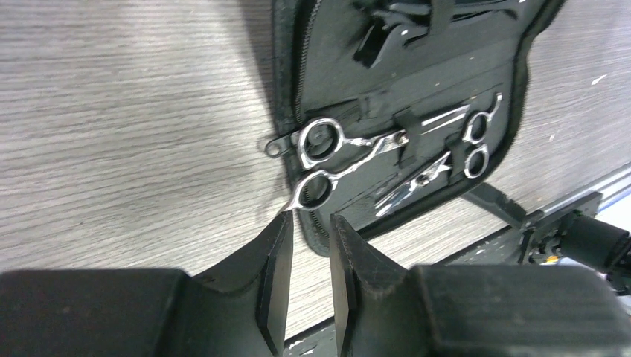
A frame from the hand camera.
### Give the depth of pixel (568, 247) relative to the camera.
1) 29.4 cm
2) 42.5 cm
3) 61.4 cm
2) 42.5 cm

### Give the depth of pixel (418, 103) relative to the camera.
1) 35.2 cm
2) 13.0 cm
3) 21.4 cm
3) 21.4 cm

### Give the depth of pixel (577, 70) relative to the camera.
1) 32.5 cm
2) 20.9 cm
1) 32.5 cm

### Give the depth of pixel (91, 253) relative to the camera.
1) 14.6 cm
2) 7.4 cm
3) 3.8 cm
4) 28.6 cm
1) 14.6 cm

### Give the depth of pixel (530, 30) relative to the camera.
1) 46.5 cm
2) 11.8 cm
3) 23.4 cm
3) 23.4 cm

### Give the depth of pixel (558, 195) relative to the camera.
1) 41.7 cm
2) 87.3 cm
1) 41.7 cm

